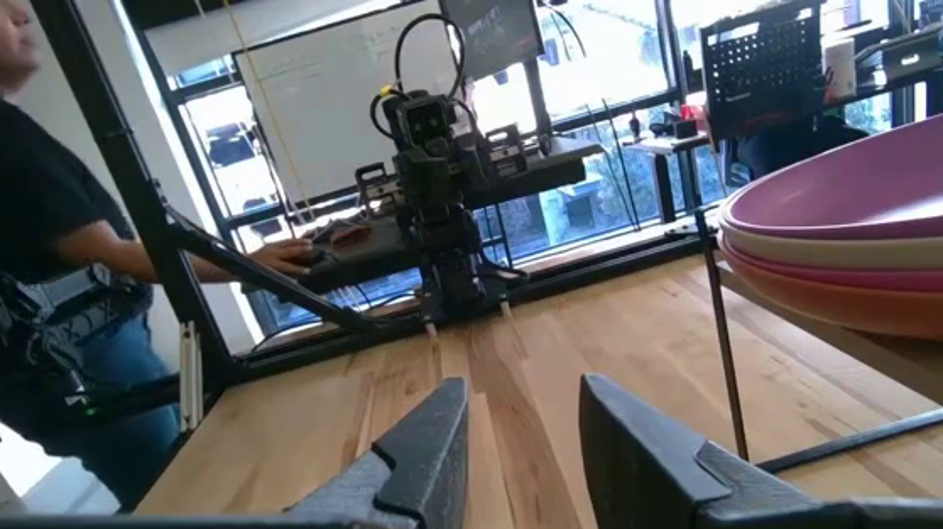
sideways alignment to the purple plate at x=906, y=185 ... Right by 22.4 cm
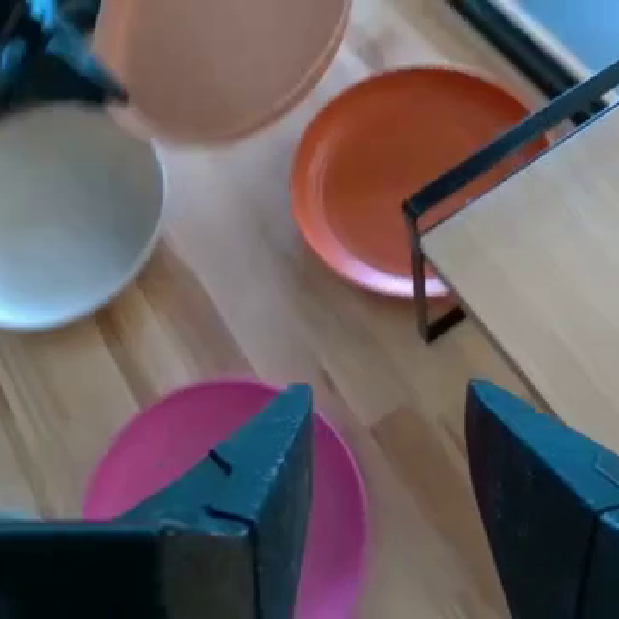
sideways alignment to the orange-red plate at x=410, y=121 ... Right by 4.7 cm
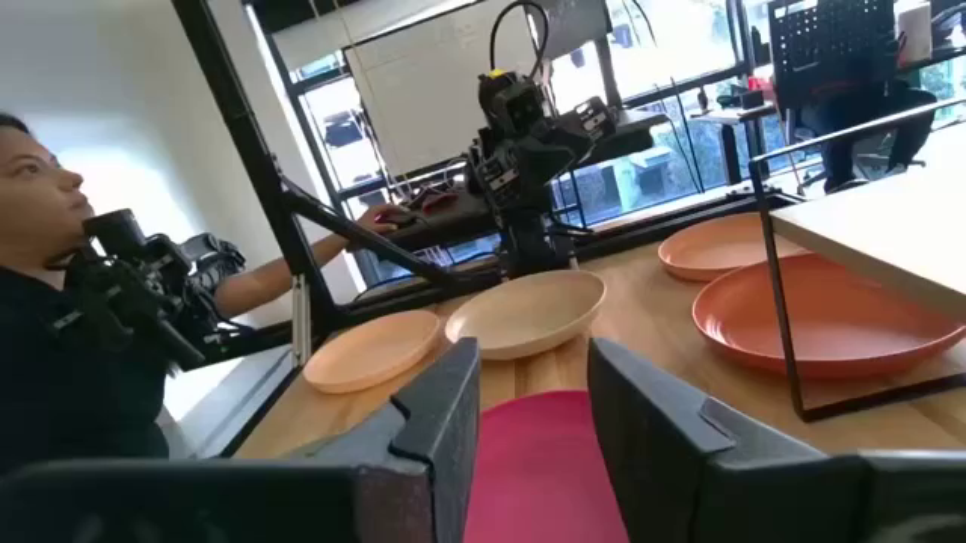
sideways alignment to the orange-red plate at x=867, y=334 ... Right by 29.0 cm
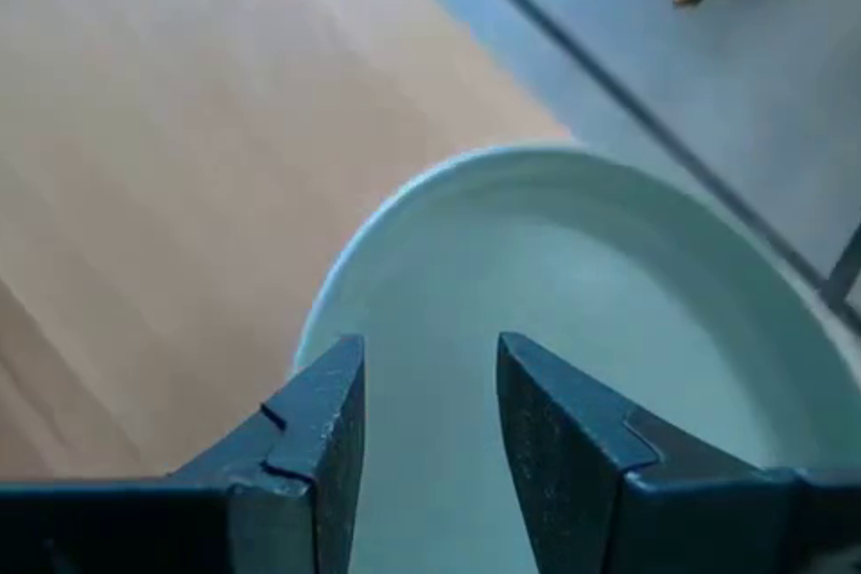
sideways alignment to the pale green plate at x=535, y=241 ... Right by 4.1 cm
